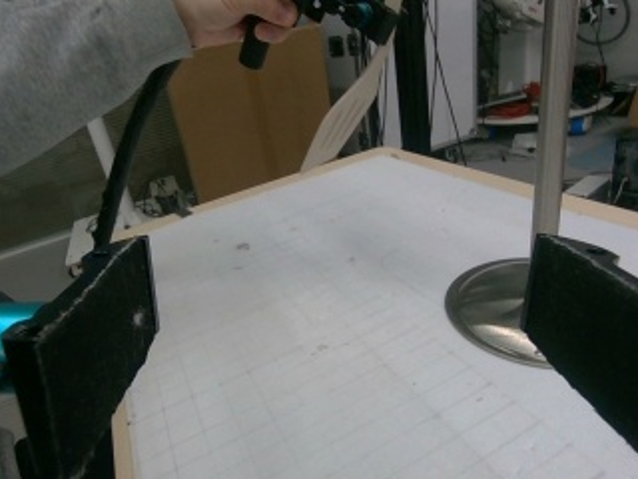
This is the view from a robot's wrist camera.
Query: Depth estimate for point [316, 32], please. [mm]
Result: The distance between the lens and point [316, 32] is 1948 millimeters.
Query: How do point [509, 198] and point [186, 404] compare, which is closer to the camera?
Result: Point [509, 198] and point [186, 404] differ in depth, and the closer of them is point [186, 404].
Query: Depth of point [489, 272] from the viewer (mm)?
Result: Looking through the camera, point [489, 272] is about 418 millimeters away.
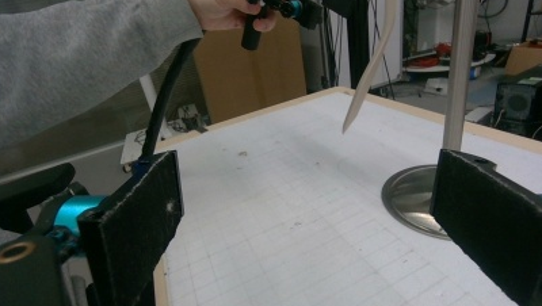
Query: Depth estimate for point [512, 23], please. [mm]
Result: The distance between the lens and point [512, 23] is 2810 millimeters.
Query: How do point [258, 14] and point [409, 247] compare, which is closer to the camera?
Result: Point [258, 14] and point [409, 247] differ in depth, and the closer of them is point [409, 247].
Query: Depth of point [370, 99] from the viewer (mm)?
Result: Looking through the camera, point [370, 99] is about 715 millimeters away.
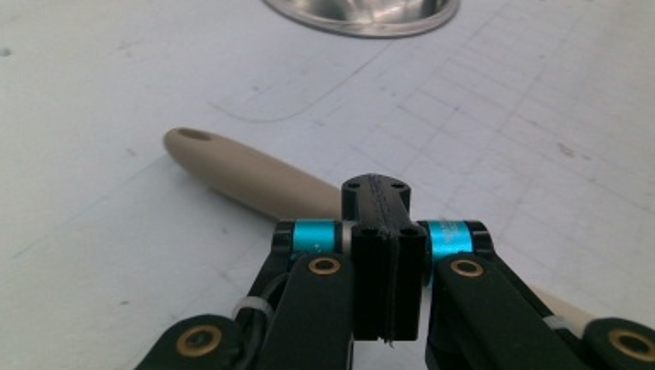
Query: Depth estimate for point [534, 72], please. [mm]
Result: The distance between the lens and point [534, 72] is 218 millimeters.
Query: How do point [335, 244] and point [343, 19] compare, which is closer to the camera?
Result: Point [335, 244] and point [343, 19] differ in depth, and the closer of them is point [335, 244].
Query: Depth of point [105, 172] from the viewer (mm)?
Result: Looking through the camera, point [105, 172] is about 148 millimeters away.
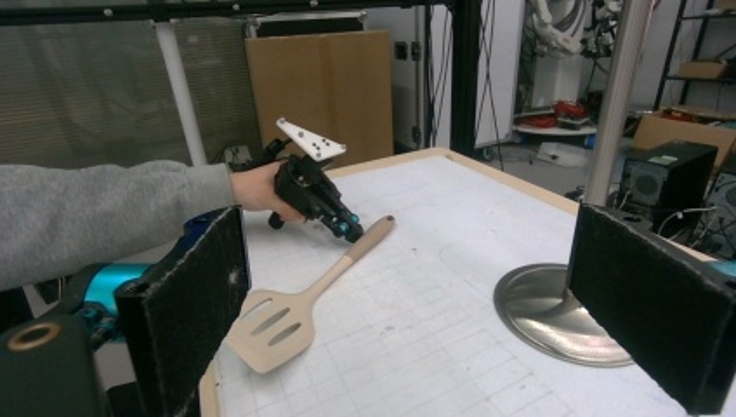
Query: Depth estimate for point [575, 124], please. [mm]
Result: The distance between the lens and point [575, 124] is 2828 millimeters.
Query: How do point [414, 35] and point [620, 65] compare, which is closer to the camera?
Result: Point [414, 35] and point [620, 65] differ in depth, and the closer of them is point [620, 65].
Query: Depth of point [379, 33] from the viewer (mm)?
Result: Looking through the camera, point [379, 33] is about 1941 millimeters away.
